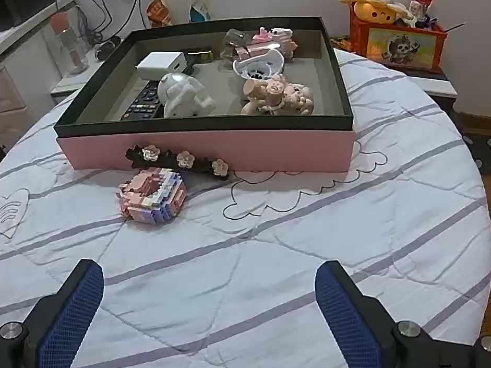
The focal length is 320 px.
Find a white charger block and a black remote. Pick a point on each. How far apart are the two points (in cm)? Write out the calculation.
White charger block: pixel (156, 64), depth ≈ 37.3 cm
Black remote: pixel (145, 106), depth ≈ 36.0 cm
Offset across the image ≈ 5.8 cm
Depth offset = 37.3 - 36.0 = 1.3 cm
Straight-line distance = √(offset across the image² + depth offset²) = √(5.8² + 1.3²) = 5.9 cm
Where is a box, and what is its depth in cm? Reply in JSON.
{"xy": [93, 137], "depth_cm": 29.3}
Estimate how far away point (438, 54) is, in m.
0.820
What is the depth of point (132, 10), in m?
1.203
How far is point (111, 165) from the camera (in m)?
0.317
